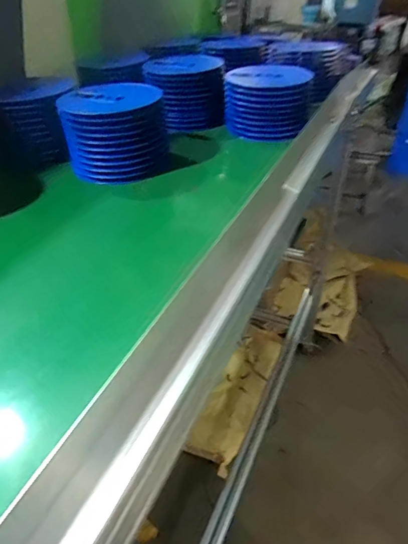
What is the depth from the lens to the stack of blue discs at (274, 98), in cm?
84.3
